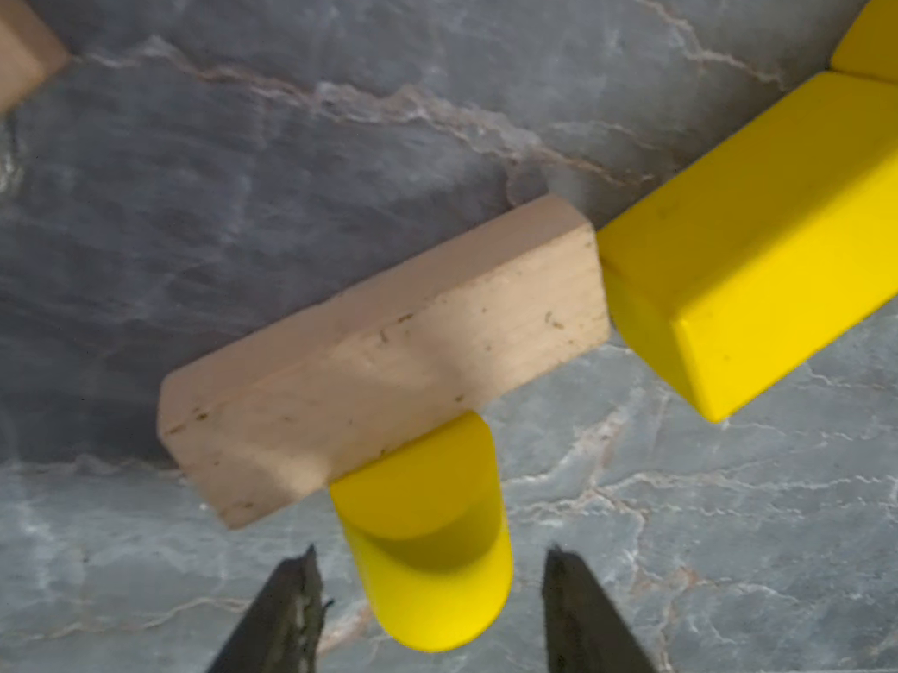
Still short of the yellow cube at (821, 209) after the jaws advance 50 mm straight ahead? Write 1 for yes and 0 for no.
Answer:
0
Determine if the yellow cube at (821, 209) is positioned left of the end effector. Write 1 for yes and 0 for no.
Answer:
0
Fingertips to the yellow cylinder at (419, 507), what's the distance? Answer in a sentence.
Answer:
The gap between the jaw tips and the yellow cylinder at (419, 507) is about 13 mm.
